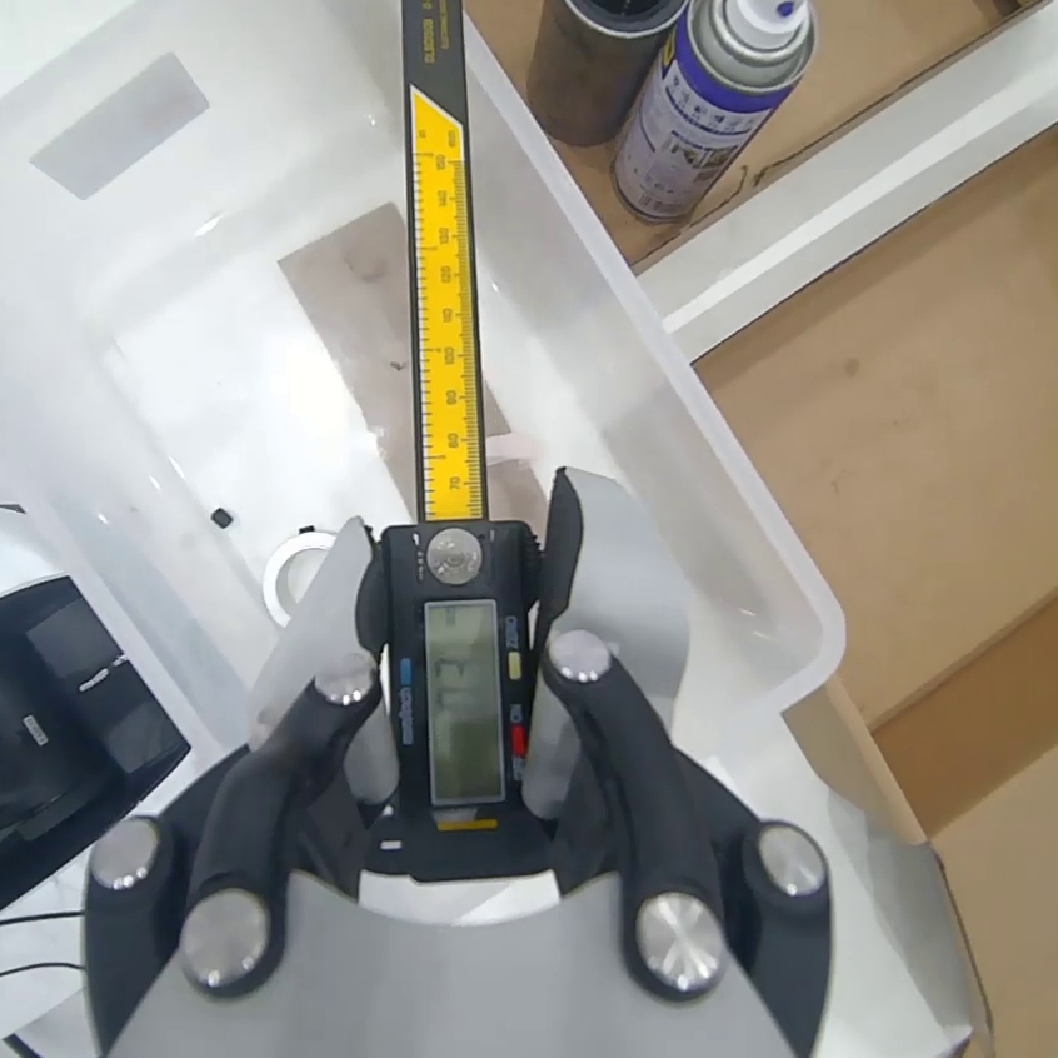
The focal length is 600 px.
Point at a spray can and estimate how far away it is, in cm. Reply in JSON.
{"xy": [742, 49], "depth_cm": 17.1}
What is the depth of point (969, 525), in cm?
28.9
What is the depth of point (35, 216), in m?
0.210
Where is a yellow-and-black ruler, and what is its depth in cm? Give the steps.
Pixel: (447, 369)
Opposite edges: (409, 228), (471, 225)
Size in pixels = √((471 - 409)² + (228 - 225)²) = 62 px
Physical size ≈ 1.4 cm
Distance from the camera = focal length × physical size / size in pixels = 600 × 1.4 / 62 = 13.5 cm
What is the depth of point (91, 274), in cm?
26.2
